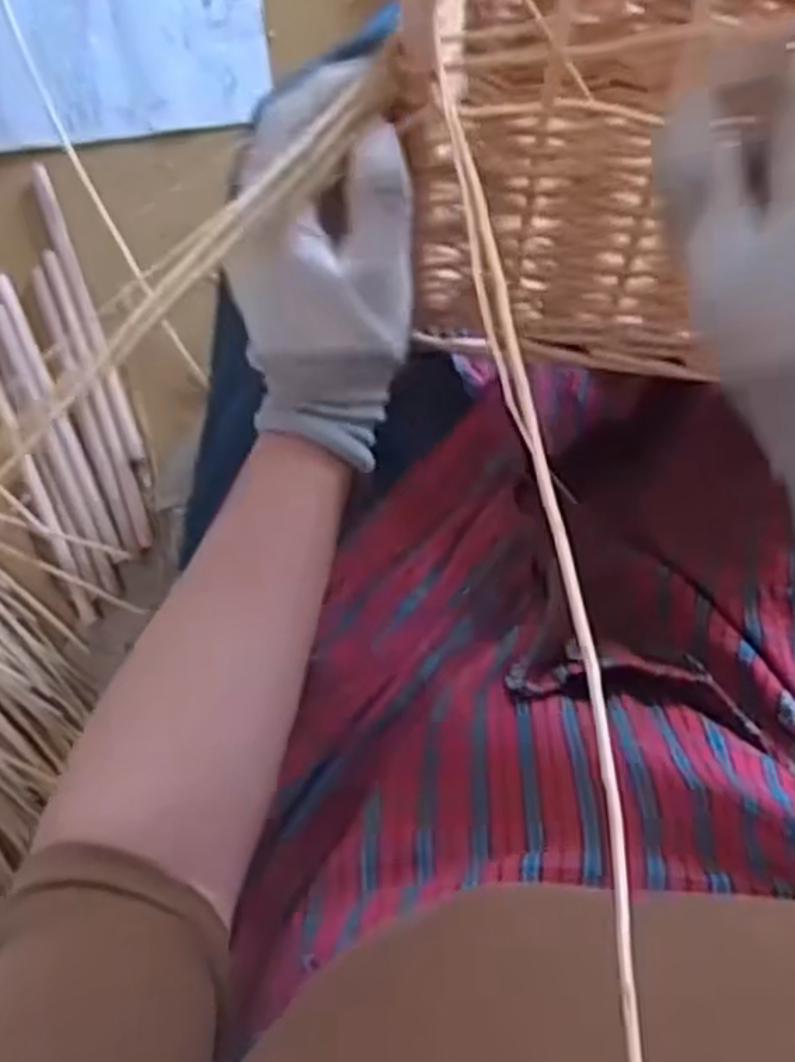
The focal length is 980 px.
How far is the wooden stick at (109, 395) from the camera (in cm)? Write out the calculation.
Endpoints: (30, 180), (149, 545)
Actual span ≈ 34.3 cm
Apparent span = √((149 − 30)² + (545 − 180)²) = 384 px
Depth = focal length × actual span / apparent span = 980 × 34.3 / 384 = 87.5 cm
